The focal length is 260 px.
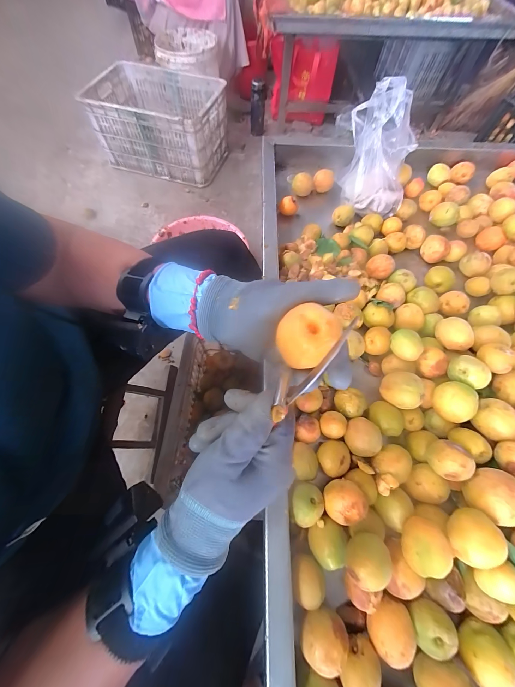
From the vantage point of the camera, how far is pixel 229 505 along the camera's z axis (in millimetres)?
184

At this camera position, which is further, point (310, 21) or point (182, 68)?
point (182, 68)

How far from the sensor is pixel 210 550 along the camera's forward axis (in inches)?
7.68

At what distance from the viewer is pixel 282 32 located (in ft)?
3.36

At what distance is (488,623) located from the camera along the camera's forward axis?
29.5 cm

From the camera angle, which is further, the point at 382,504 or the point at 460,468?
the point at 382,504

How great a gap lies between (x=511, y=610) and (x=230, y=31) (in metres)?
2.16

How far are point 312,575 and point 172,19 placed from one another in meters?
2.06

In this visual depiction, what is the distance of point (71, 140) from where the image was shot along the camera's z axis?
128.9 centimetres

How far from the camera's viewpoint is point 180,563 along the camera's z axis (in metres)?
0.19

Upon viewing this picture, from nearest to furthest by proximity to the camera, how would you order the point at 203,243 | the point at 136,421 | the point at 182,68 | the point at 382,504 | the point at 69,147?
the point at 382,504 → the point at 203,243 → the point at 136,421 → the point at 182,68 → the point at 69,147

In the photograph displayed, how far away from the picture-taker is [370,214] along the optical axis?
528mm

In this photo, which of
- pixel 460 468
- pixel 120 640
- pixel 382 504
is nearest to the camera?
pixel 120 640

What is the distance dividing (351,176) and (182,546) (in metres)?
0.64

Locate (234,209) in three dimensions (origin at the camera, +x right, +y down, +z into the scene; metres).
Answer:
(-0.103, -0.609, 1.132)

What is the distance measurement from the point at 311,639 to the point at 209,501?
0.21 meters

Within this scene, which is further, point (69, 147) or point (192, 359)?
point (69, 147)

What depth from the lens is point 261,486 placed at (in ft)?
0.63

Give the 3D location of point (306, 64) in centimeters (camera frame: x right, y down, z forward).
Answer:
(21.3, -123.3, 107.0)

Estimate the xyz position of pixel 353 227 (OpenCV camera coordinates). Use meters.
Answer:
(0.198, -0.241, 0.523)

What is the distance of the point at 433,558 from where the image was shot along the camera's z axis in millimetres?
275

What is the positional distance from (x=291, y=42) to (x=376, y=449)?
5.070 ft

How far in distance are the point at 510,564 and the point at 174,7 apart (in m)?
2.14
